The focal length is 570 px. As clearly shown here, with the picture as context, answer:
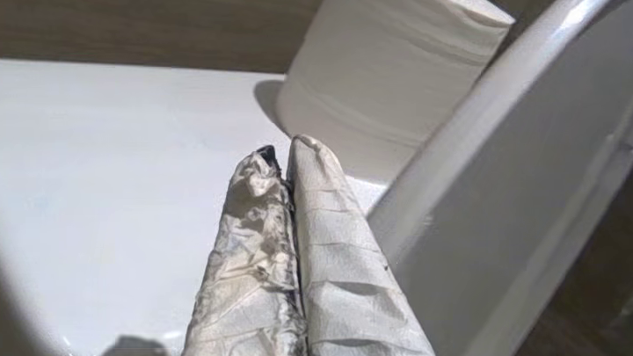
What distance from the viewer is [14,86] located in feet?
0.879

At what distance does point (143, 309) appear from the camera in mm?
203

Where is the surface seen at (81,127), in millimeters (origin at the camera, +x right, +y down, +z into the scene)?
(-114, -25, 265)

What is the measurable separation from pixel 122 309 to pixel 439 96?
0.200m

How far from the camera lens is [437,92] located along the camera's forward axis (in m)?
0.315

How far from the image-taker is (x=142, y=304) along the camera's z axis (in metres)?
0.204

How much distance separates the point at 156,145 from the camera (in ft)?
0.919

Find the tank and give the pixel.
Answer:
(62,160)

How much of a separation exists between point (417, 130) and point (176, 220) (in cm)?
14.8

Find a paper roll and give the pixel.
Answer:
(387, 64)

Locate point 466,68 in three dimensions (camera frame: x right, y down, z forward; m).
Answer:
(0.074, -0.055, 0.311)

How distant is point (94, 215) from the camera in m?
0.225

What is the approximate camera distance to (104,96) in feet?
0.964

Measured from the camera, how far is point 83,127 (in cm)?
26.6
